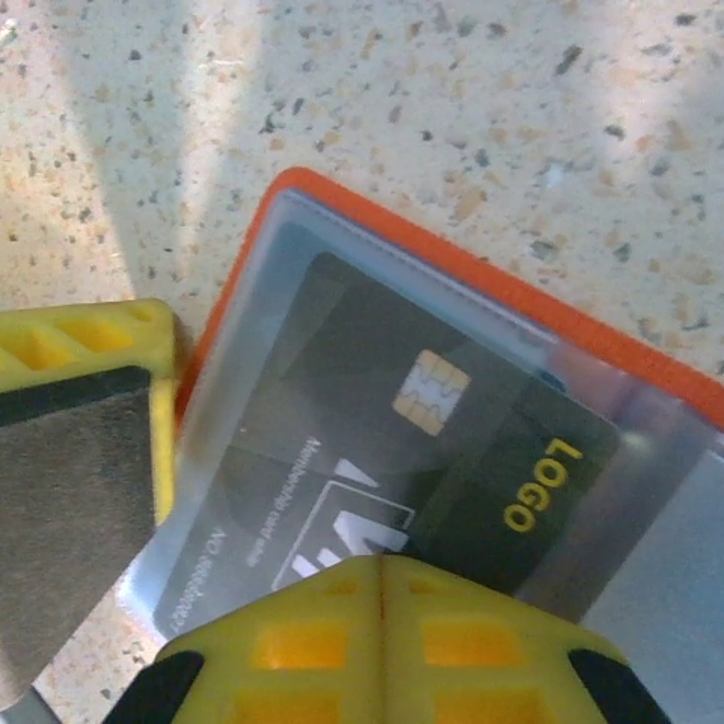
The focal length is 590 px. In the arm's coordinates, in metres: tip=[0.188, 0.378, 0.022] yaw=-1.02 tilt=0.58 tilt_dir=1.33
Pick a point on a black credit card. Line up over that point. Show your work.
Black credit card: at (388, 433)
Where the gripper would land: (404, 567)
Offset right in the picture ≈ -0.002 m
Offset up in the picture ≈ 0.024 m
Picture right, in the arm's axes = (cos(yaw), sin(yaw)) = (cos(-1.02), sin(-1.02)) = (0.523, -0.852)
Picture up, in the arm's axes = (-sin(yaw), cos(yaw)) = (0.852, 0.523)
Move = offset right * picture right + offset up * picture up = -0.002 * (0.523, -0.852) + 0.024 * (0.852, 0.523) = (0.019, 0.014) m
New position = tip + move = (0.188, 0.378) + (0.019, 0.014) = (0.207, 0.392) m
Length of the move = sqrt(0.019^2 + 0.014^2) = 0.024 m
Lined up before moving (within 0.02 m)? 0.024 >= 0.02, so no
